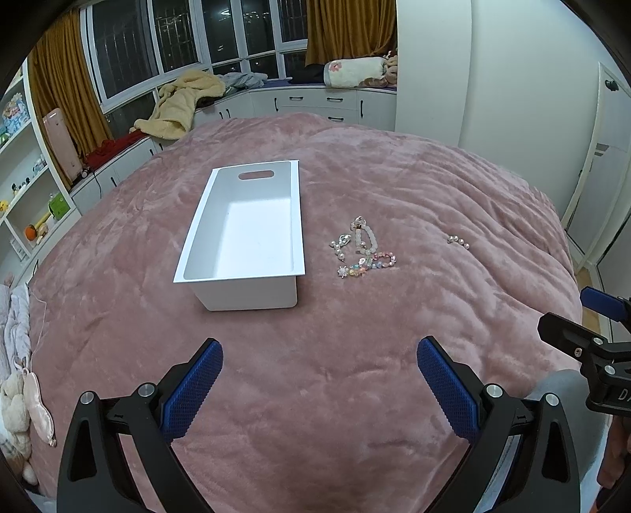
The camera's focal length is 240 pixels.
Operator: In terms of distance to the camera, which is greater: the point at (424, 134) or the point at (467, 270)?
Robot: The point at (424, 134).
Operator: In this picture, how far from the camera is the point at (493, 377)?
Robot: 9.8 in.
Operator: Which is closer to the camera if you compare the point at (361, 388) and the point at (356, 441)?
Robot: The point at (356, 441).
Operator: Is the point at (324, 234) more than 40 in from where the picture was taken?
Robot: No.
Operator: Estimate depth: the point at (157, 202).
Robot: 23.6 in.
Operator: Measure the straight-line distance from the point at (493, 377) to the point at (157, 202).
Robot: 35.1 in.
